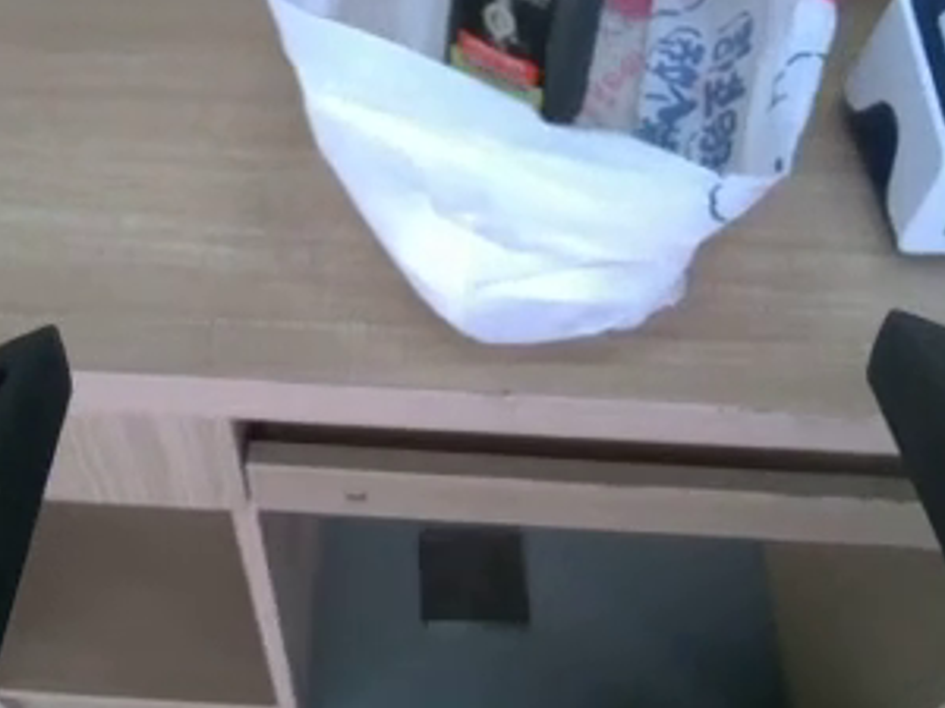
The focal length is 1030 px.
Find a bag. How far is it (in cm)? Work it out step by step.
Pixel: (540, 221)
Endpoints: (300, 78), (820, 78)
Size in the image = 820 − 300 = 520 px
Actual size ≈ 20.9 cm
Depth = focal length × actual size ÷ size in the image = 1030 × 20.9 ÷ 520 = 41.4 cm
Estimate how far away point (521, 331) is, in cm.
41.4
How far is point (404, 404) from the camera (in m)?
0.420
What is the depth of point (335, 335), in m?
0.428
